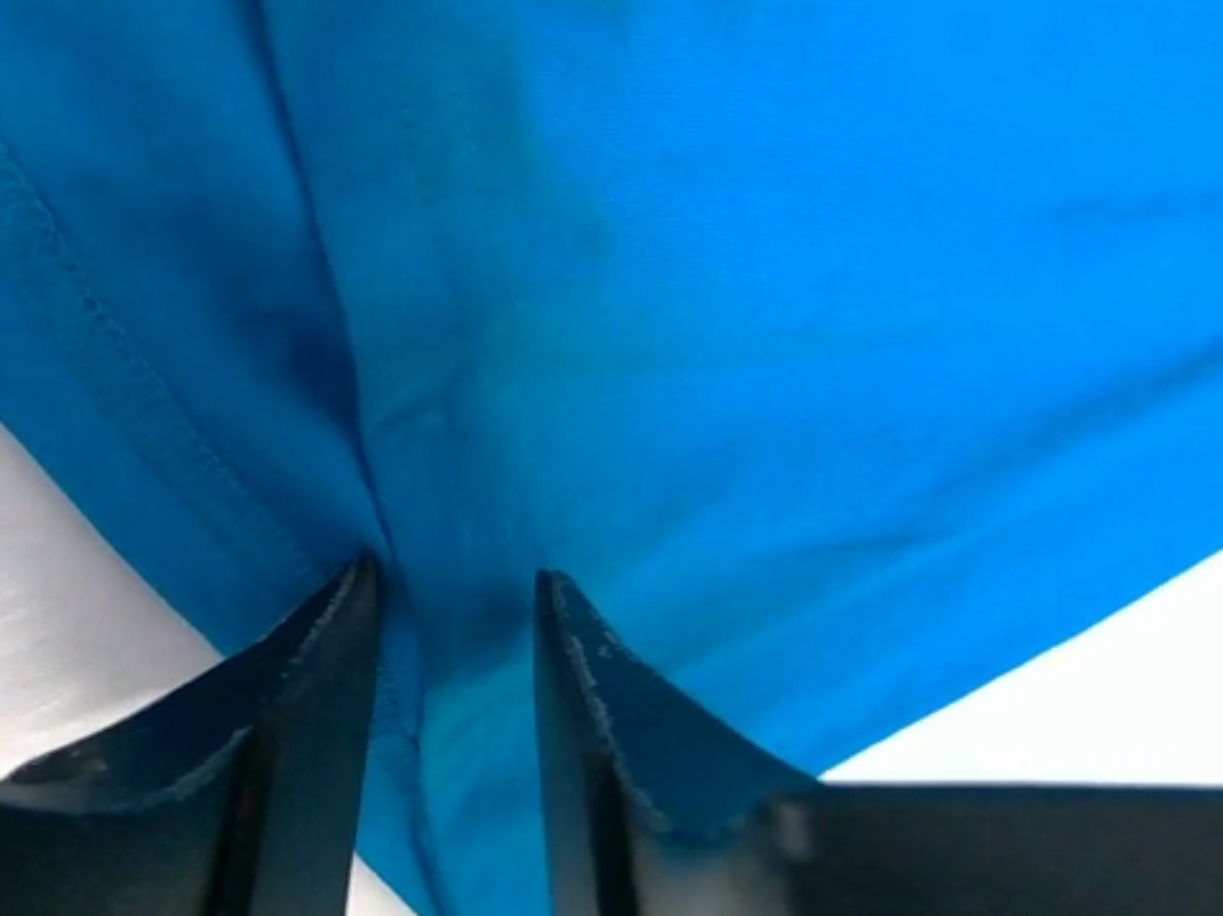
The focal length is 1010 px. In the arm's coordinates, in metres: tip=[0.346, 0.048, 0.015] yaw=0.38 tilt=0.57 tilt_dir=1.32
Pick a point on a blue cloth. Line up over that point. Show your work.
Blue cloth: pixel (781, 244)
Going straight down, the gripper lands at: (452, 584)
Offset right in the picture ≈ 0.053 m
Offset up in the picture ≈ 0.047 m
Picture right, in the arm's axes = (cos(yaw), sin(yaw)) = (cos(0.38), sin(0.38)) = (0.929, 0.371)
Picture up, in the arm's axes = (-sin(yaw), cos(yaw)) = (-0.371, 0.929)
Move = offset right × picture right + offset up × picture up = 0.053 × (0.929, 0.371) + 0.047 × (-0.371, 0.929) = (0.032, 0.063) m
Target = tip + move = (0.346, 0.048) + (0.032, 0.063) = (0.378, 0.111) m
Distance to move = √(0.032² + 0.063²) = 0.071 m
Already lined up (within 0.02 m)? 0.071 ≥ 0.02, so no
